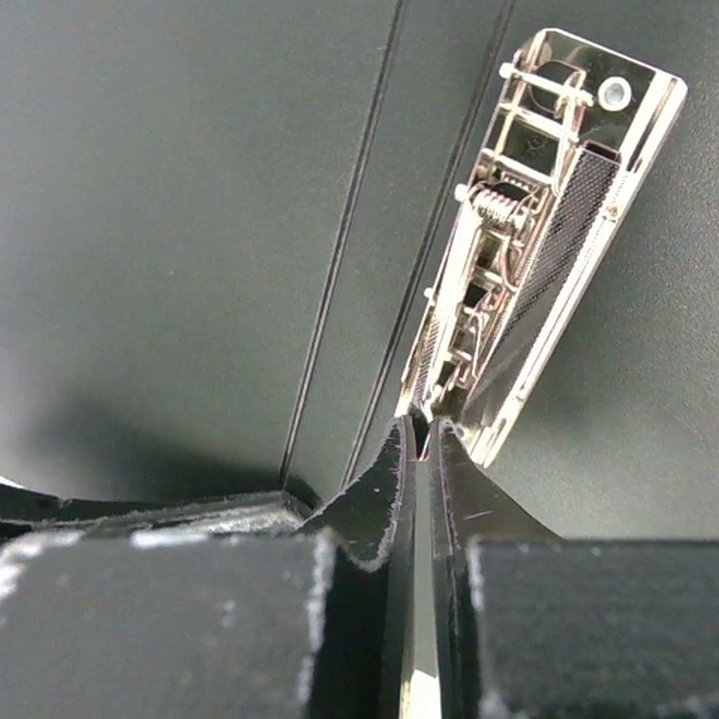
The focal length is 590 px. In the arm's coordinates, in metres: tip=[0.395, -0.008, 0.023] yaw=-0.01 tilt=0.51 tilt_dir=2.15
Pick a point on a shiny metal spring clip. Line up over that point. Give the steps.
Shiny metal spring clip: pixel (544, 241)
Spot straight below the gripper: (433, 416)
Error right in the picture ≈ 0.026 m
Error up in the picture ≈ 0.050 m
Picture right, in the arm's axes = (cos(yaw), sin(yaw)) = (cos(-0.01), sin(-0.01)) = (1.000, -0.010)
Picture up, in the arm's axes = (-sin(yaw), cos(yaw)) = (0.010, 1.000)
Move = error right · picture right + error up · picture up = 0.026 · (1.000, -0.010) + 0.050 · (0.010, 1.000) = (0.026, 0.050) m
Target = tip + move = (0.395, -0.008) + (0.026, 0.050) = (0.421, 0.042) m
Length of the move = √(0.026² + 0.050²) = 0.056 m
Lined up to begin with (within 0.02 m)? 0.056 ≥ 0.02, so no
